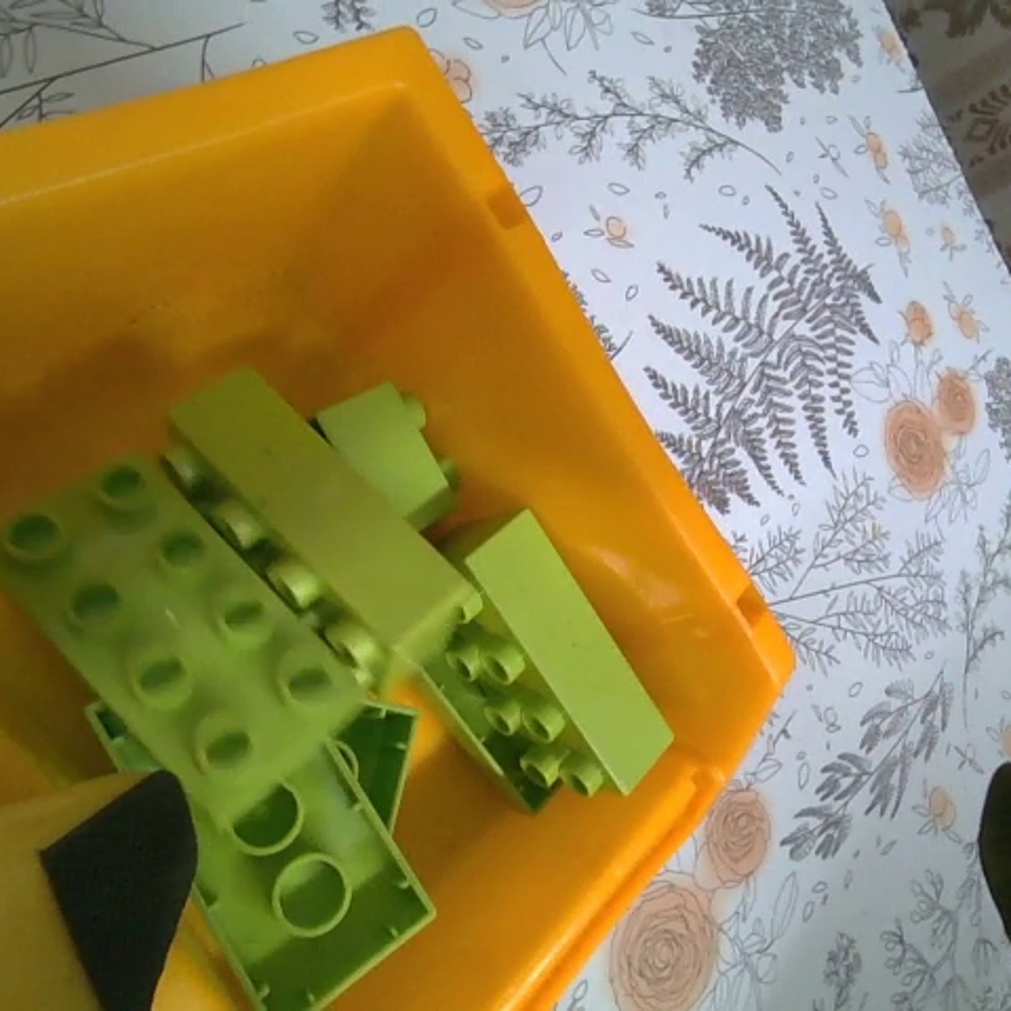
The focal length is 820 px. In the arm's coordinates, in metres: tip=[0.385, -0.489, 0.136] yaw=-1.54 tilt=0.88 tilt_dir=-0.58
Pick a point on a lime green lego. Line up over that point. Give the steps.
Lime green lego: pixel (217, 679)
Where the gripper would land: (356, 767)
Offset right in the picture ≈ -0.029 m
Offset up in the picture ≈ 0.016 m
Picture right, in the arm's axes = (cos(yaw), sin(yaw)) = (cos(-1.54), sin(-1.54)) = (0.031, -1.000)
Picture up, in the arm's axes = (-sin(yaw), cos(yaw)) = (1.000, 0.031)
Move = offset right × picture right + offset up × picture up = -0.029 × (0.031, -1.000) + 0.016 × (1.000, 0.031) = (0.015, 0.029) m
New position = tip + move = (0.385, -0.489) + (0.015, 0.029) = (0.400, -0.460) m
Length of the move = √(0.015² + 0.029²) = 0.033 m
Lined up before moving (within 0.02 m)? 0.033 ≥ 0.02, so no
